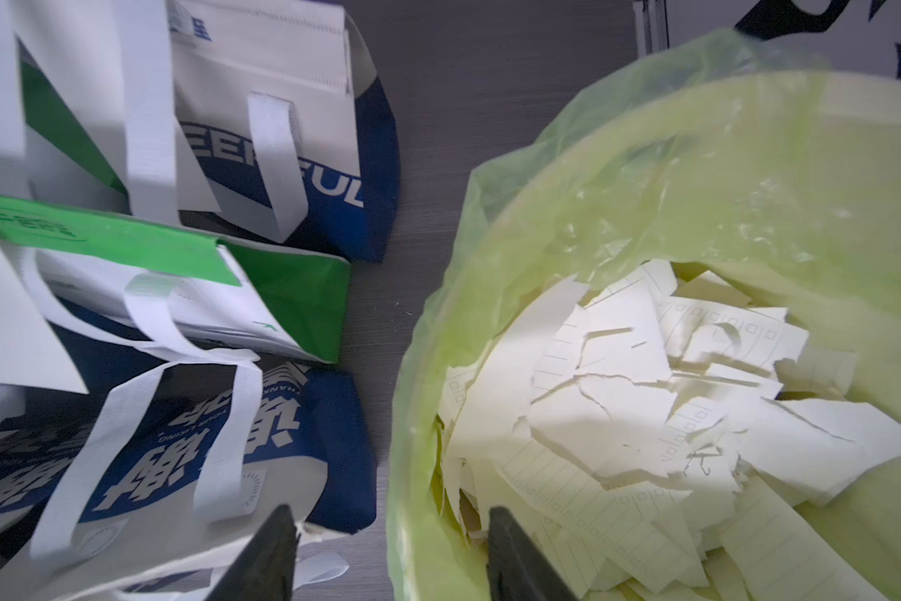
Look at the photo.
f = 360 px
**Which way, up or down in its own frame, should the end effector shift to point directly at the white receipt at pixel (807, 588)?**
To aim directly at the white receipt at pixel (807, 588), the end effector must shift, in its own frame, down.

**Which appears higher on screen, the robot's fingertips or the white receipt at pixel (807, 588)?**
The robot's fingertips are higher in the picture.

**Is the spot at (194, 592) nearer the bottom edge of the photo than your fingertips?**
Yes.

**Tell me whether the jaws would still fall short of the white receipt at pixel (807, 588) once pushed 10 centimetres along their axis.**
no

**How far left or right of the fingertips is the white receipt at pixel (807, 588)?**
Roughly 20.6 centimetres right for the white receipt at pixel (807, 588).

